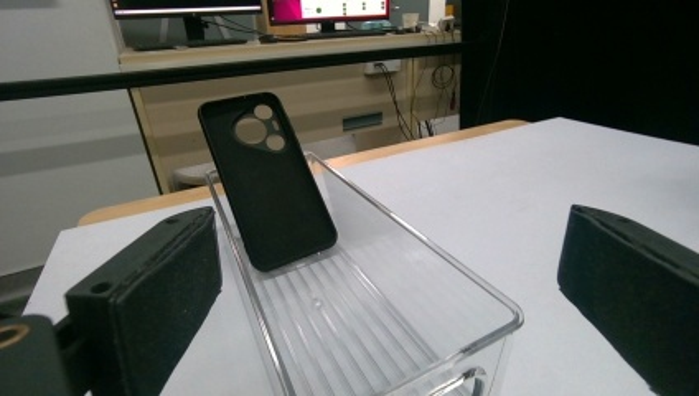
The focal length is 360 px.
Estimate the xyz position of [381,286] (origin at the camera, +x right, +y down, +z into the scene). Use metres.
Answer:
(0.024, 0.067, 0.270)

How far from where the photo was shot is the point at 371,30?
5.917 feet

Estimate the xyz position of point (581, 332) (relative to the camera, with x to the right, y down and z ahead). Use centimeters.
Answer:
(15.0, 8.8, 23.1)

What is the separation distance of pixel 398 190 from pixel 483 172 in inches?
5.00

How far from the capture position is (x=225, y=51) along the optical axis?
1.300 m

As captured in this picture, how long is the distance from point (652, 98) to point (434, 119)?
0.936 meters

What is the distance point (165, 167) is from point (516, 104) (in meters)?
1.496

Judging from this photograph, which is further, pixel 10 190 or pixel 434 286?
pixel 10 190

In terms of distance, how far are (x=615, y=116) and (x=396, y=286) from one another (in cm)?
142.4

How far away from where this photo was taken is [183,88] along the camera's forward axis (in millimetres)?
1312

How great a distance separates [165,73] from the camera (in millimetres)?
983

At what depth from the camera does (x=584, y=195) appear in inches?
15.69

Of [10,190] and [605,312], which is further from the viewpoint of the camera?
[10,190]

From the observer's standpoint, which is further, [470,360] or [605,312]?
[470,360]

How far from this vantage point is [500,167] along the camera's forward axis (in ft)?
1.587

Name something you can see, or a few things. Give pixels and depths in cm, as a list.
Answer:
- tray (396,240): 22.8 cm
- case (269,180): 32.3 cm

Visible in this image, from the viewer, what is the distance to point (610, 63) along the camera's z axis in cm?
125.0

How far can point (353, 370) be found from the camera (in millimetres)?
212
